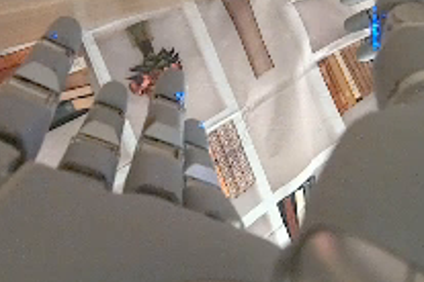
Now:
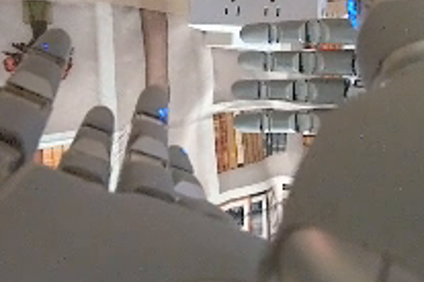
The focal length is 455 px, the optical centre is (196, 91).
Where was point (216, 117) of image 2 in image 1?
[320, 64]
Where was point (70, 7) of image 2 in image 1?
[164, 18]
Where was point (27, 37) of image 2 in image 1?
[139, 58]
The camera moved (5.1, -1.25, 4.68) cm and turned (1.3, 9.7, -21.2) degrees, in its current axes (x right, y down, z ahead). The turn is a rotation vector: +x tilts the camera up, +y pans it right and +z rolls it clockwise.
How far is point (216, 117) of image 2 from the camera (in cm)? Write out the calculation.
Match in image 1: (320, 64)
Lens distortion: small
Corrected for the turn = (320, 64) rotated by (-1.3, -9.7, 21.2) degrees = (241, 106)
Disparity in x = 241 - 216 = 25 px
Pixels from centre = 241 - 196 = 45 px
Depth = (focal length * move right - pixels from centre * move ahead) / disparity = (455 * 5.1 - 45 * 4.68) / 25 = (2320.5 - 210.6) / 25 = 2109.9 / 25 = 84.4 cm
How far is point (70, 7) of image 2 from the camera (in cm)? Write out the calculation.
Match in image 1: (164, 18)
Lens distortion: small, but non-square pixels can throw off triangulation
Depth: about 65.6 cm
